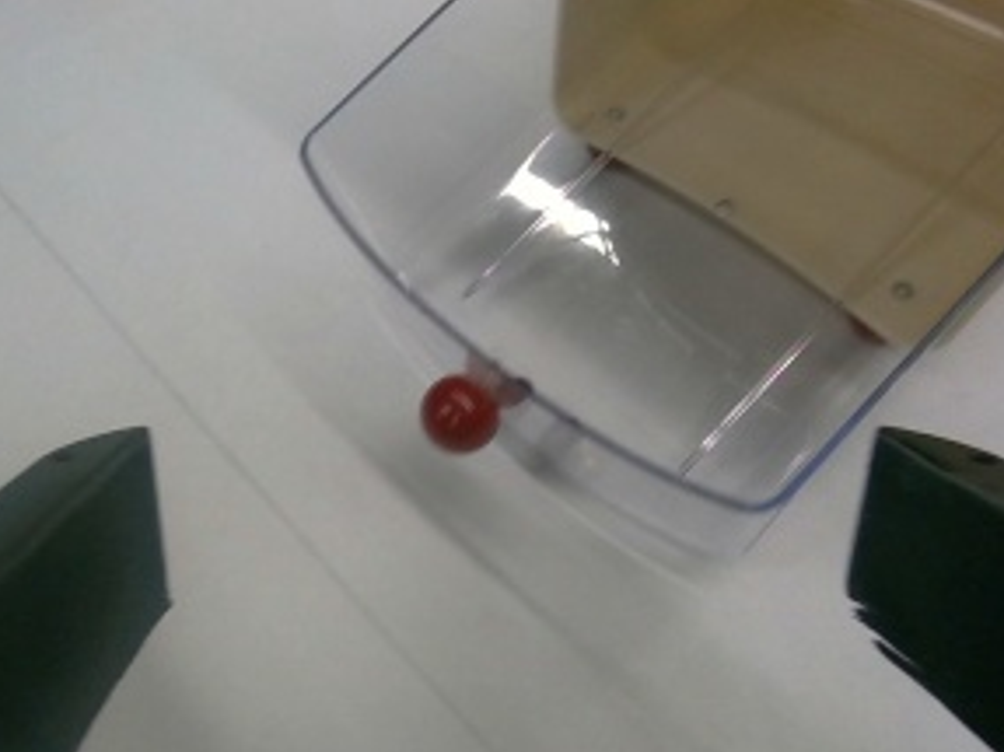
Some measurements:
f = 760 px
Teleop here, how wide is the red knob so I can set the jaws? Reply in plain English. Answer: That'd be about 17 mm.
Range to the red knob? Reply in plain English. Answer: That's 157 mm.
